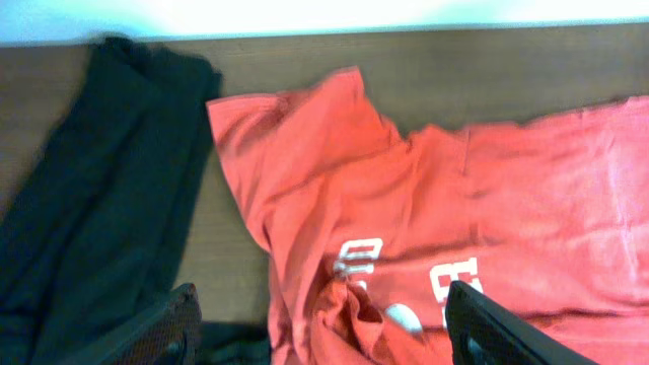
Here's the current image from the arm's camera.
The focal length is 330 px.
How far do the fingertips need to slide left or right to match up with the black garment @ (x=95, y=224)? Roughly is fine. left: 206 millimeters
Please estimate how far the black garment @ (x=95, y=224) lies ahead of the gripper tips along its pointing axis. Roughly is fine. 175 millimeters
To center the gripper on the T-shirt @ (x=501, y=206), go left or right? right
What's the along-axis gap between the gripper tips and the T-shirt? Roughly is fine. 242 millimeters
